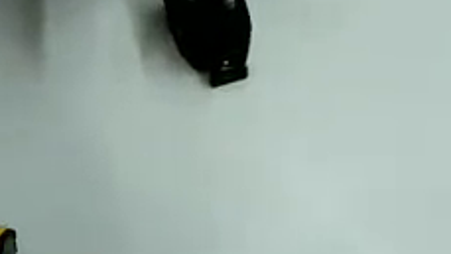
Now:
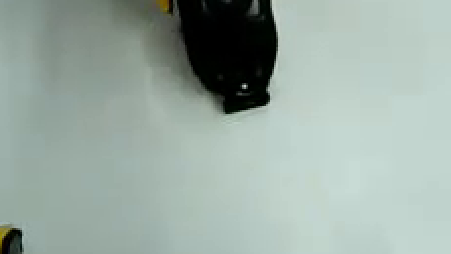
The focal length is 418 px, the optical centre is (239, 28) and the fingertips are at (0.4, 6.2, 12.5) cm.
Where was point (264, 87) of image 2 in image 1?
[243, 63]
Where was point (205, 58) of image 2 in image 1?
[190, 40]
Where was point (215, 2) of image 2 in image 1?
out of view
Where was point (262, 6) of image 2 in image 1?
out of view
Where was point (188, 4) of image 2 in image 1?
out of view
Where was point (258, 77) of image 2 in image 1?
[237, 54]
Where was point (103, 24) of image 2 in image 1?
[95, 24]
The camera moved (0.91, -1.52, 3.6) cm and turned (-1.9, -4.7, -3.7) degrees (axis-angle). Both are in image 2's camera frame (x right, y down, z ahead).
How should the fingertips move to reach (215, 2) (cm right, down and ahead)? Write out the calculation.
Match in image 1: out of view, so can't triangulate
Estimated depth ≈ 18.8 cm
Right of the camera = (x - centre x) * depth / focal length = (215 - 239) * 18.8 / 418 = -1.1 cm
Down from the camera = (y - centre y) * depth / focal length = (2 - 28) * 18.8 / 418 = -1.2 cm
From the fingertips = (right, down, depth) - fingertips = (-1.1, -1.2, 18.8) - (0.4, 6.2, 12.5) = (-1.5, -7.4, 6.3) cm
Between the fingers? no
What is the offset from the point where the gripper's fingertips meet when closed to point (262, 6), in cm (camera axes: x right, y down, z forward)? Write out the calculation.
Match in image 1: out of view, so can't triangulate
Estimated depth ≈ 19.6 cm
Right of the camera = (x - centre x) * depth / focal length = (262 - 239) * 19.6 / 418 = 1.1 cm
Down from the camera = (y - centre y) * depth / focal length = (6 - 28) * 19.6 / 418 = -1.0 cm
From the fingertips = (right, down, depth) - fingertips = (1.1, -1.0, 19.6) - (0.4, 6.2, 12.5) = (0.7, -7.2, 7.1) cm
Between the fingers? no
